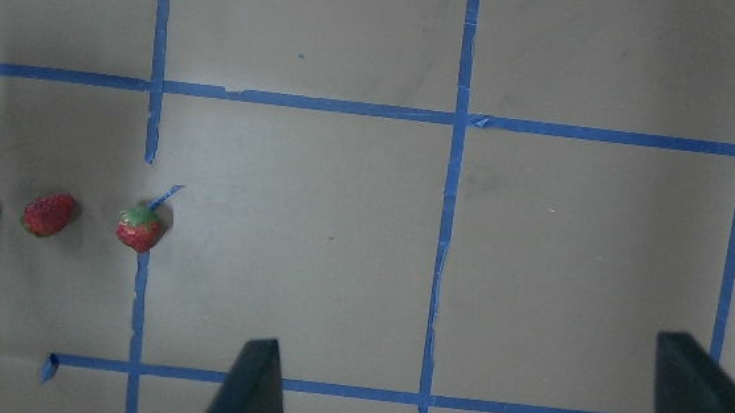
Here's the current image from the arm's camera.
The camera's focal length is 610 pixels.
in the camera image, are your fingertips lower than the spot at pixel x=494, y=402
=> no
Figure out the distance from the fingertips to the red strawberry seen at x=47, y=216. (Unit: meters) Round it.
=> 0.43 m
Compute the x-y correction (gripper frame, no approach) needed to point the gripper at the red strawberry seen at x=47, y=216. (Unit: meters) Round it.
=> left 0.30 m; down 0.04 m
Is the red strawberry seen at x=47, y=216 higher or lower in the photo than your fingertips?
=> higher
